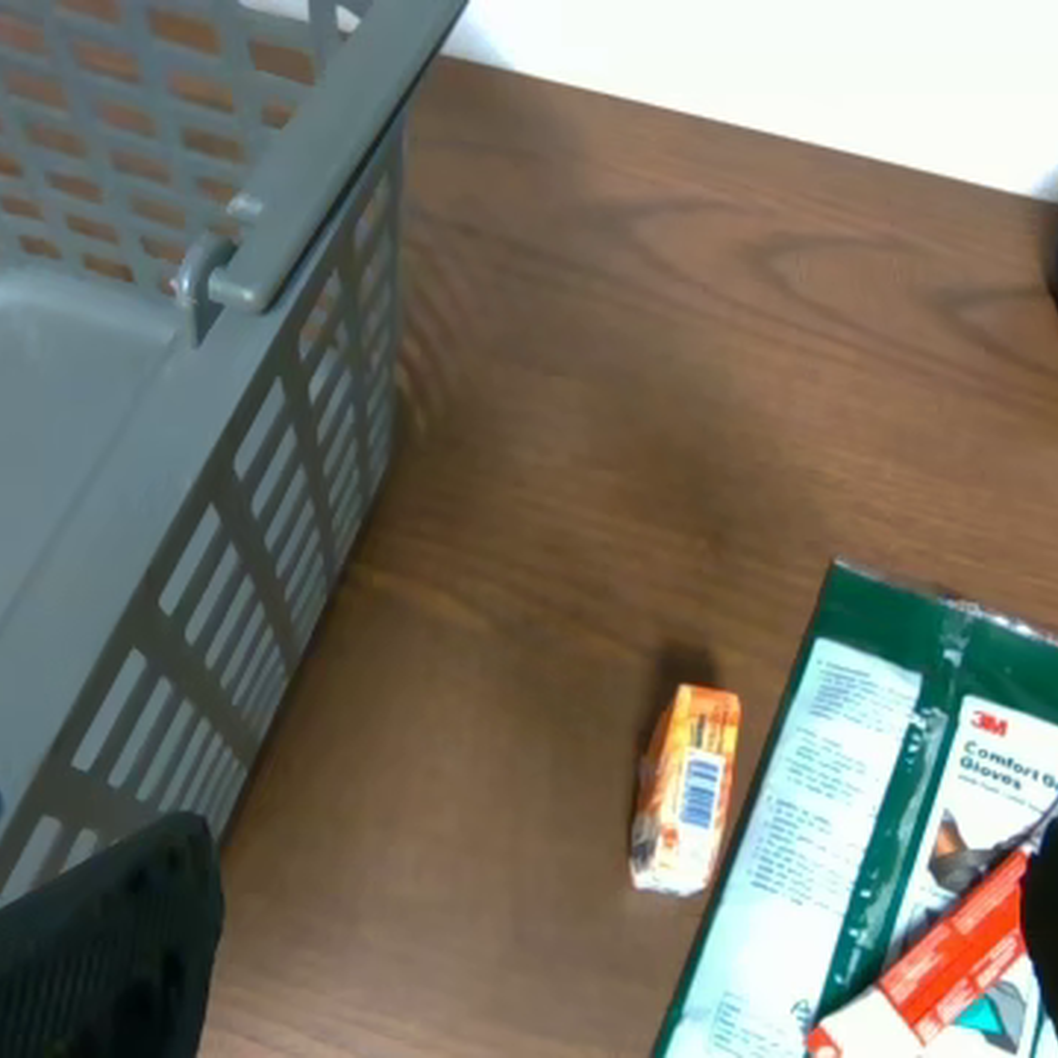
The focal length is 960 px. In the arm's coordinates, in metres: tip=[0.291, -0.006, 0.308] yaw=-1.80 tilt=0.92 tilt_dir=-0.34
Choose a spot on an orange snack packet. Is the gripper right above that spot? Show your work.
Orange snack packet: pixel (683, 797)
Where the gripper would land: (496, 963)
Error right in the picture ≈ 0.066 m
Error up in the picture ≈ 0.057 m
Picture right, in the arm's axes = (cos(yaw), sin(yaw)) = (cos(-1.80), sin(-1.80)) = (-0.227, -0.974)
Picture up, in the arm's axes = (-sin(yaw), cos(yaw)) = (0.974, -0.227)
Move = error right × picture right + error up × picture up = 0.066 × (-0.227, -0.974) + 0.057 × (0.974, -0.227) = (0.041, -0.077) m
New position = tip + move = (0.291, -0.006) + (0.041, -0.077) = (0.332, -0.083) m
Length of the move = √(0.041² + (-0.077)²) = 0.087 m
Lined up (within 0.02 m)? 0.087 ≥ 0.02, so no
